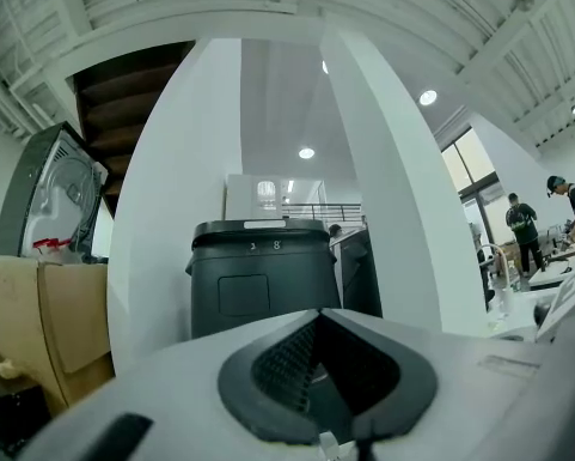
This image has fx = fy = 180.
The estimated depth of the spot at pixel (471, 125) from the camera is 134.2 inches.
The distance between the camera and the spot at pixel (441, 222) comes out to 14.0 inches.
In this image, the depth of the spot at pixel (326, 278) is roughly 25.2 inches.
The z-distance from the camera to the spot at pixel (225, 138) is 68.4 inches.
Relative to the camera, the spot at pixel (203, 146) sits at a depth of 43.8 inches.
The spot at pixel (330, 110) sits 180.1 inches from the camera.
